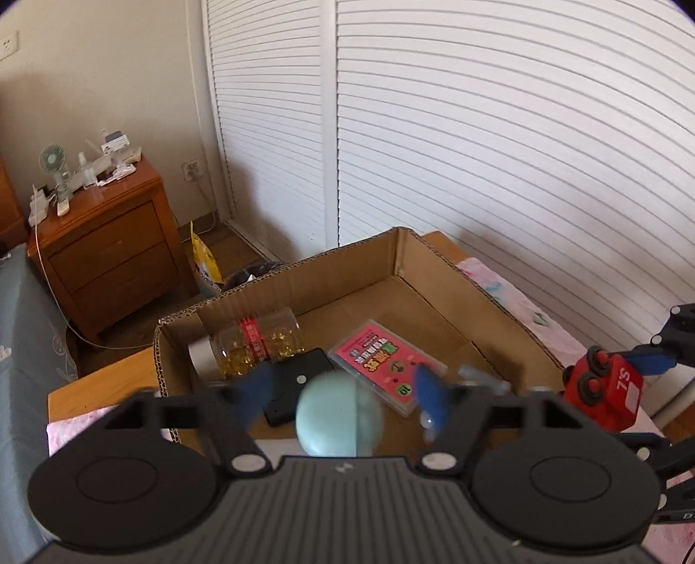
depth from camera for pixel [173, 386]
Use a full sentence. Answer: The z-distance from the camera to pixel [173, 386] is 0.208 meters.
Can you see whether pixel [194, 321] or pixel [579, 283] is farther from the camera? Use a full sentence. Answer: Of pixel [194, 321] and pixel [579, 283], the more remote from the camera is pixel [579, 283].
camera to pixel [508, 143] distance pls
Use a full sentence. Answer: In this image, the depth of pixel [508, 143] is roughly 0.376 meters.
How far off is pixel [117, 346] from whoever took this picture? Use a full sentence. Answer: The depth of pixel [117, 346] is 0.922 meters.
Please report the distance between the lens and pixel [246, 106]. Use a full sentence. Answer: Pixel [246, 106] has a depth from the camera of 0.893 meters.
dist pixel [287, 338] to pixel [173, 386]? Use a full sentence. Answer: The straight-line distance between pixel [287, 338] and pixel [173, 386] is 0.100 meters.
